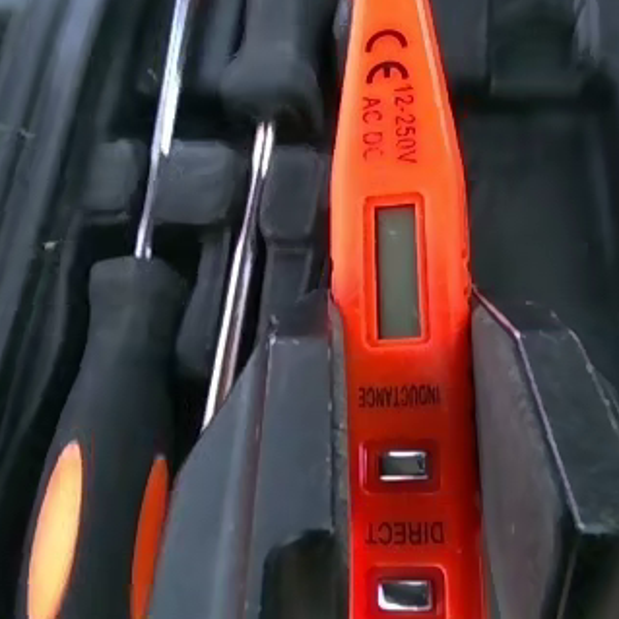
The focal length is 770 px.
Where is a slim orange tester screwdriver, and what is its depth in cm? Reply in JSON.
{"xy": [390, 214], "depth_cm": 9.9}
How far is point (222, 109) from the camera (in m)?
0.18
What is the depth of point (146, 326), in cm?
14.9
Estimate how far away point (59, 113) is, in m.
0.17
